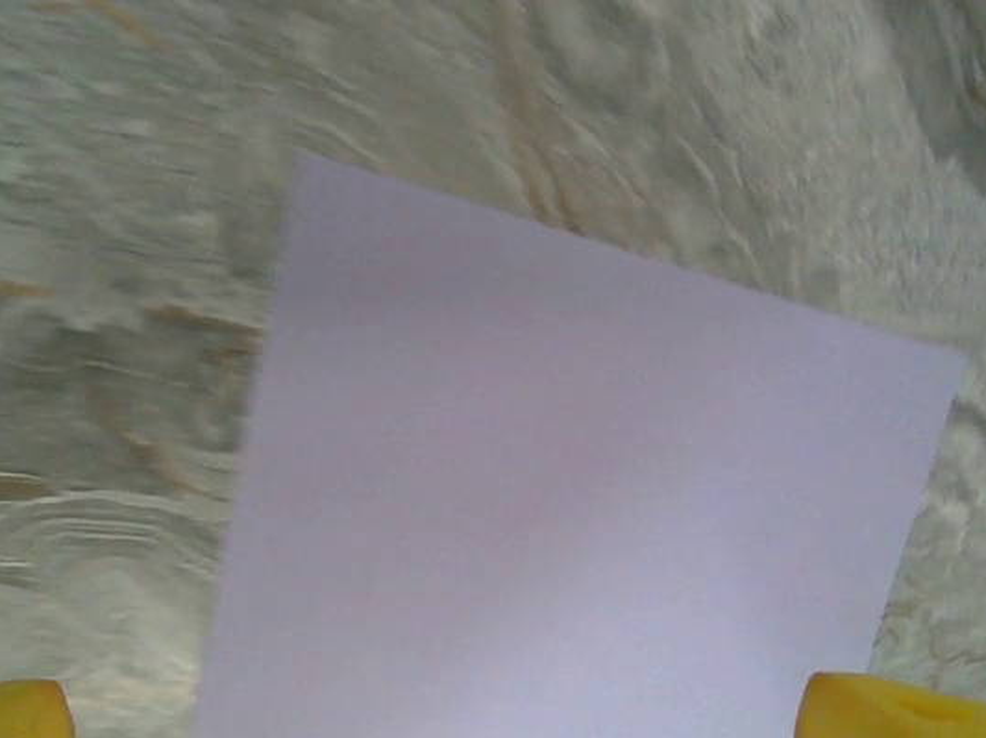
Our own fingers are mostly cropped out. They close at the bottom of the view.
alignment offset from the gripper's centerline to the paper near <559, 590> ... 1.3 inches right, 1.4 inches down
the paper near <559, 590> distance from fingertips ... 3.5 inches
